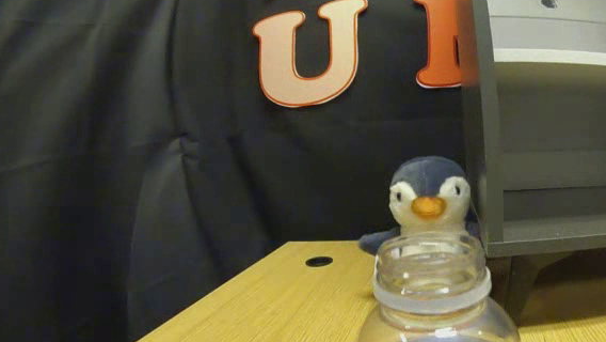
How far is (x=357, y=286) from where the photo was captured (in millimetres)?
554

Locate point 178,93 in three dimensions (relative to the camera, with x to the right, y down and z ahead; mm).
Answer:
(-396, -259, 971)

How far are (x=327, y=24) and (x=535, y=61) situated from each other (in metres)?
0.683

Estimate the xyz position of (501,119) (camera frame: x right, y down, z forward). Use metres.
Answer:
(0.325, -0.107, 0.505)

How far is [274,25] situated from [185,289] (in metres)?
0.839

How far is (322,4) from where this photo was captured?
0.846 m

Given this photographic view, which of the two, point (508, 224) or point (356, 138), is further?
point (356, 138)

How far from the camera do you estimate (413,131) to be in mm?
767

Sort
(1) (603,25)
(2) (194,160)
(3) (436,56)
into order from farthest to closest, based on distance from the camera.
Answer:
(2) (194,160) → (3) (436,56) → (1) (603,25)

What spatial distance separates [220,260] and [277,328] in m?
0.572

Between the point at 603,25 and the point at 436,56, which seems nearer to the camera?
the point at 603,25

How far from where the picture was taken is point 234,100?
3.248 ft

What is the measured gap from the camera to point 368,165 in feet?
2.708

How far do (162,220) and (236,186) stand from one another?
0.252m

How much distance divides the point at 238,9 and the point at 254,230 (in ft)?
2.498

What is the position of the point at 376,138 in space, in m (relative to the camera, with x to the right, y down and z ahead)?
(0.171, -0.088, 0.810)

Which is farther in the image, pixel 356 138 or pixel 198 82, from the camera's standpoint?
pixel 198 82

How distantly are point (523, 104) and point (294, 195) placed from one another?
0.626 m

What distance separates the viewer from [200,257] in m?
0.938

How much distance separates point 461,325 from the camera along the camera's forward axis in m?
0.097

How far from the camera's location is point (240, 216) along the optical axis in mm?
1024

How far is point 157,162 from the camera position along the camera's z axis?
91.5 centimetres

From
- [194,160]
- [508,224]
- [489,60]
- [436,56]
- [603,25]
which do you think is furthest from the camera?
[194,160]
